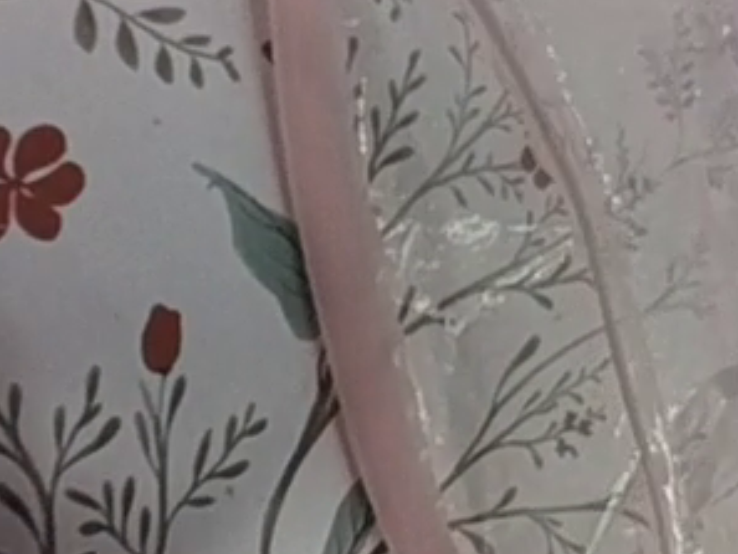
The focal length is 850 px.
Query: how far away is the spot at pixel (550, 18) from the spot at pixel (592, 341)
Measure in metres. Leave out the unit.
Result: 0.071
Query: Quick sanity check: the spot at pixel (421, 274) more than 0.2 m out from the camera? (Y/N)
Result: N
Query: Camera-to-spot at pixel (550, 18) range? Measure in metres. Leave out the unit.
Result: 0.175
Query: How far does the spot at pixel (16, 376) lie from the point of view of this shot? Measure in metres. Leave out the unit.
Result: 0.106
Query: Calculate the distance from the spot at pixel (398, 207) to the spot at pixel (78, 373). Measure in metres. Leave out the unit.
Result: 0.063
